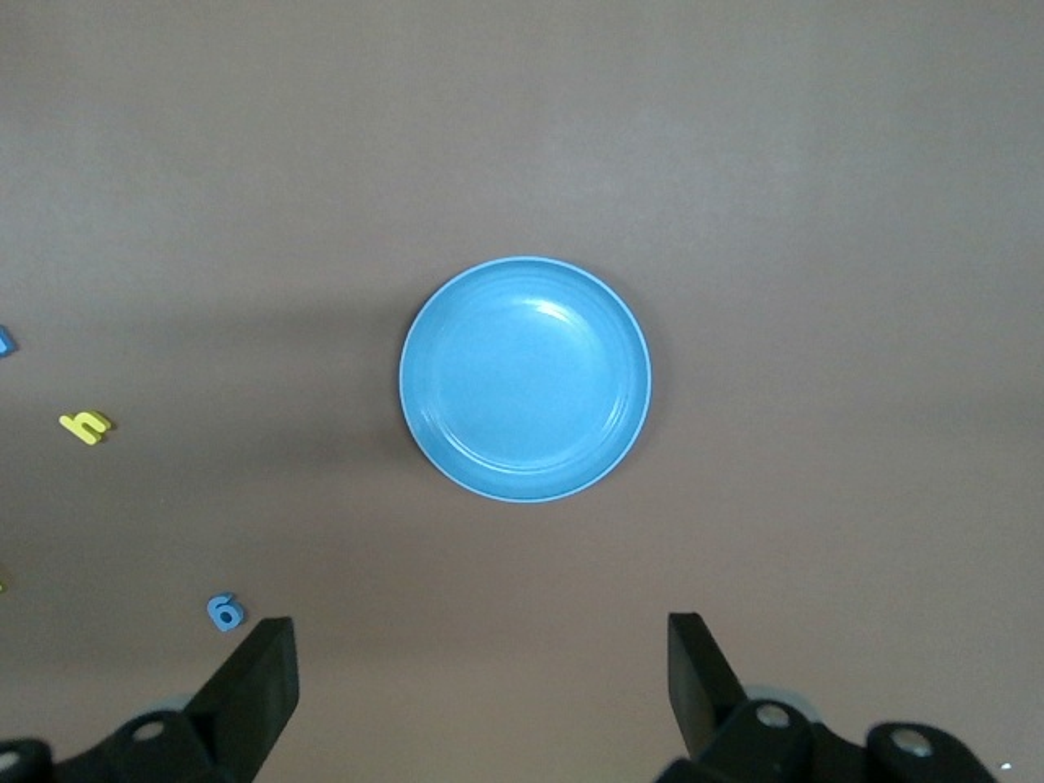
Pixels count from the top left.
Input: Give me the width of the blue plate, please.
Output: 19.6 cm
